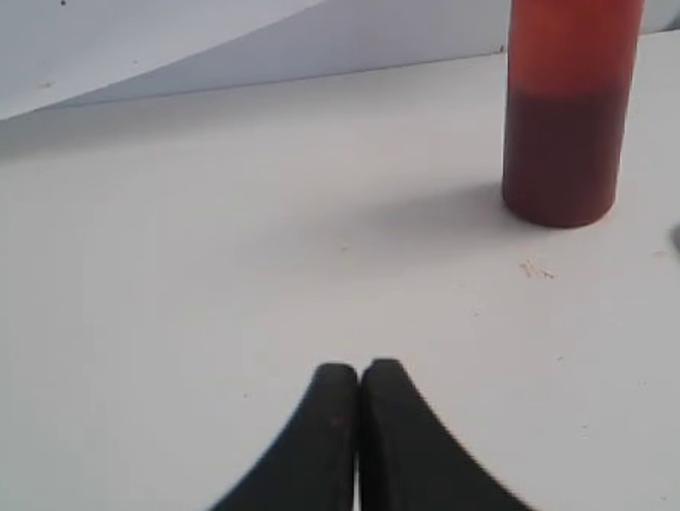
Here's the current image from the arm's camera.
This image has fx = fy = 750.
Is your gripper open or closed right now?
My gripper looks closed, or very nearly so.
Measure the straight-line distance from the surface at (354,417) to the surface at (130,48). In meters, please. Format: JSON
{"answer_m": 0.556}
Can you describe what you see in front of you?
I see a pale, mostly empty surface with small specks and marks scattered on it. A reddish, see-through cylindrical container stands toward the upper right, with its top out of view. The dark tips of my gripper point in from the bottom of the view.
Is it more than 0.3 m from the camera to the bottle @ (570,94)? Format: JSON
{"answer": true}
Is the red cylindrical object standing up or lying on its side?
Standing upright
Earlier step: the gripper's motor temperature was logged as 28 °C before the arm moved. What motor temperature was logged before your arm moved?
The logged motor temperature was 28 °C.
